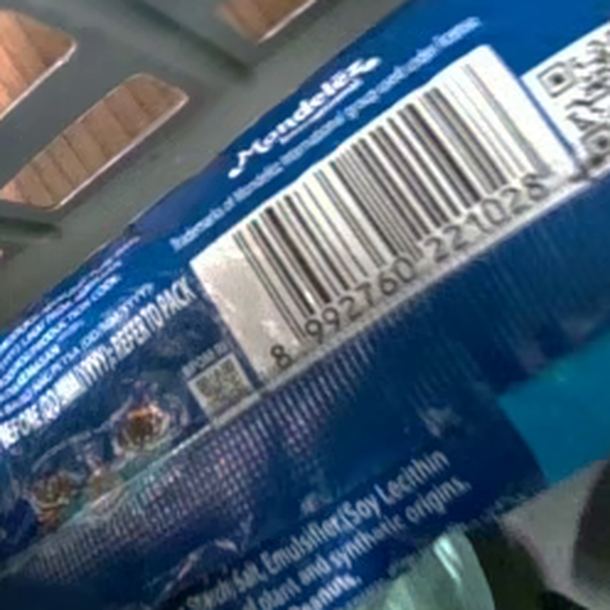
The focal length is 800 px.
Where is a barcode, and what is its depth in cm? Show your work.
Pixel: (456, 168)
Endpoints: (227, 318), (538, 111)
Size in pixels = √((538 − 227)² + (318 − 111)²) = 374 px
Physical size ≈ 3.6 cm
Distance from the camera = focal length × physical size / size in pixels = 800 × 3.6 / 374 = 7.7 cm
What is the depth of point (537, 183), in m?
0.075
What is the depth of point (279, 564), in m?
0.083
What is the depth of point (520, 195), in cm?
7.5
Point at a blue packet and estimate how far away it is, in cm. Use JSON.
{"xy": [549, 220], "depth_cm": 7.5}
